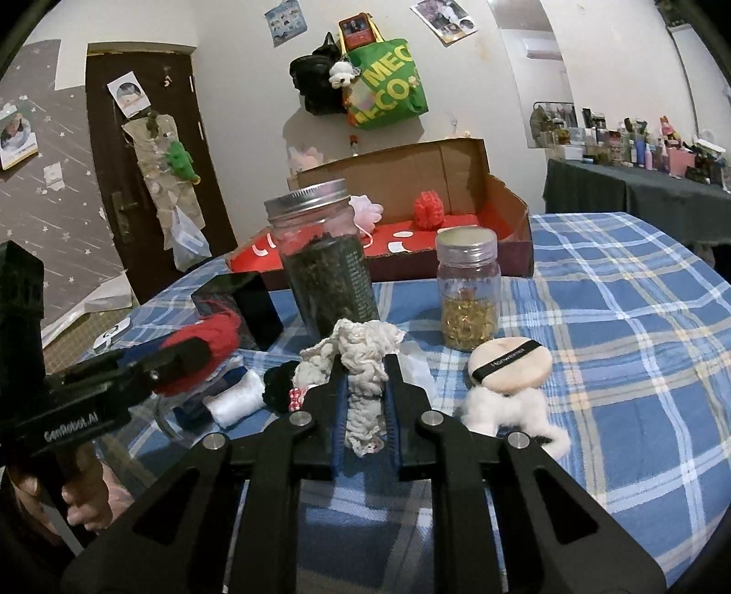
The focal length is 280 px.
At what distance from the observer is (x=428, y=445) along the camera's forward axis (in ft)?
0.228

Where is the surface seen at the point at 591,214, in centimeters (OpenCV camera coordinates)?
(40.4, -13.5, 36.3)

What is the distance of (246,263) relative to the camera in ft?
1.227

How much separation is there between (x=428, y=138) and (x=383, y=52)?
462mm

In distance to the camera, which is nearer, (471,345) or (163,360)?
(163,360)

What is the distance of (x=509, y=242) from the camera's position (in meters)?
0.234

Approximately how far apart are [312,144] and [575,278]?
139.3cm

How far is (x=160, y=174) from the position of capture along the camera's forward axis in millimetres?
1096

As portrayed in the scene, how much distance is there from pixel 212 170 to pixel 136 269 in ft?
2.713

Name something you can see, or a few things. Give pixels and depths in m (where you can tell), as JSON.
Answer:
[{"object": "dark box", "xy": [249, 303], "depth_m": 0.231}, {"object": "cluttered side table", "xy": [640, 182]}, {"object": "white roll", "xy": [235, 397], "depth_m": 0.169}, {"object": "black scrunchie", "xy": [278, 386], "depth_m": 0.165}, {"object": "powder puff", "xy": [510, 363], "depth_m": 0.149}, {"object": "red toy", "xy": [222, 332], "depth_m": 0.156}]

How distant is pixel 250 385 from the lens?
0.179 meters

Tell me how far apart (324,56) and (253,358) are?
4.162 ft

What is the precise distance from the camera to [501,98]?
3.089 ft

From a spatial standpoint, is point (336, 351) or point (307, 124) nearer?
point (336, 351)

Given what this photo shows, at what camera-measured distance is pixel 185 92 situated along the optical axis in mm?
1178

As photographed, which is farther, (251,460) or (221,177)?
(221,177)

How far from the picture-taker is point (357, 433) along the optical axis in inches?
3.94

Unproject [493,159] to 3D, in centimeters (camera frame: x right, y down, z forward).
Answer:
(60.0, -60.8, 110.3)
